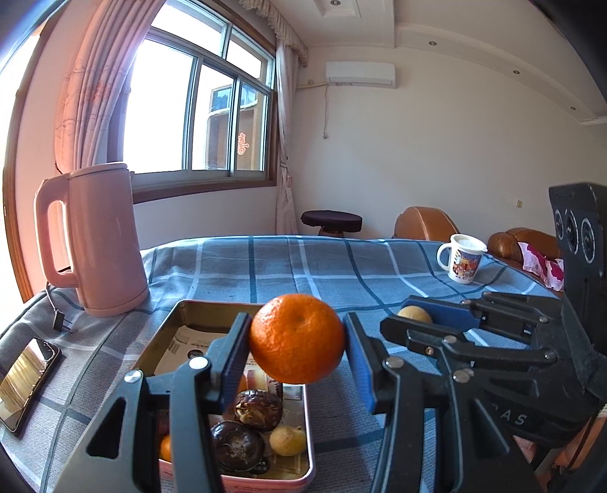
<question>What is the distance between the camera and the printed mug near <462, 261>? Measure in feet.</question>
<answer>Approximately 1.4 ft</answer>
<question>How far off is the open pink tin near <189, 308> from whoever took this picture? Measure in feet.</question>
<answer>Approximately 0.9 ft</answer>
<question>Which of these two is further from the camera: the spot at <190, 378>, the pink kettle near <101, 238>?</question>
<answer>The pink kettle near <101, 238></answer>
